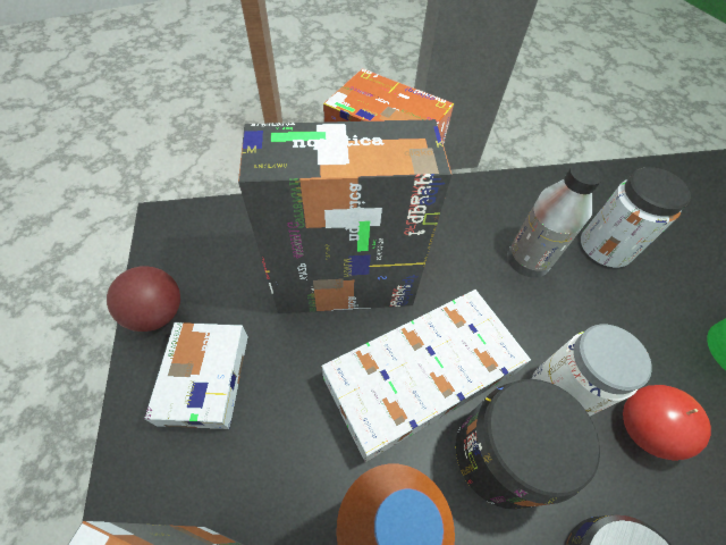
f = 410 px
Checking: how far is the jar at pixel (634, 216) from my camera right now in millimeters?
429 millimetres
dist the jar at pixel (634, 216) to the box at pixel (199, 377) in millimeters?
470 millimetres
How far is the bottle at pixel (555, 221) away from the spot at (129, 294) in millimeters?
421 millimetres
What is the depth value of the bottle at pixel (555, 221) in millimeters?
408 millimetres
How far is the spot at (275, 298) located from the spot at (463, 462) in millimeters?
235 millimetres
The spot at (463, 462) or the spot at (59, 353), which one's closer?
the spot at (463, 462)
the depth at the box at pixel (199, 377) in millimeters?
378 millimetres
Need depth of the spot at (129, 294) from the camera. Answer in millimeters.
383 millimetres
